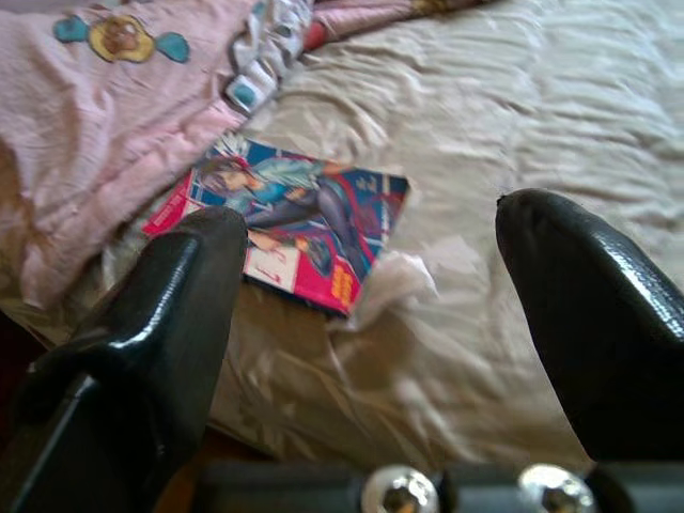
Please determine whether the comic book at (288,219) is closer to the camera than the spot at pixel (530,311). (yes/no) no
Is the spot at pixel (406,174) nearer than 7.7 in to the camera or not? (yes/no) no
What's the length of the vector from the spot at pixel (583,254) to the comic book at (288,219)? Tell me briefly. Roughly 13.8 in.
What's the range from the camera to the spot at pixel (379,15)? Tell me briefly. Approximately 25.1 in.
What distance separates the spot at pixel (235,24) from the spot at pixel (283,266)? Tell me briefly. Straight line: 15.9 in.
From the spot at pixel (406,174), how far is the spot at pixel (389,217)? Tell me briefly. Straight line: 3.1 in.
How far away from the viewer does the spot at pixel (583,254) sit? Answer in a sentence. It's about 2.7 in away.
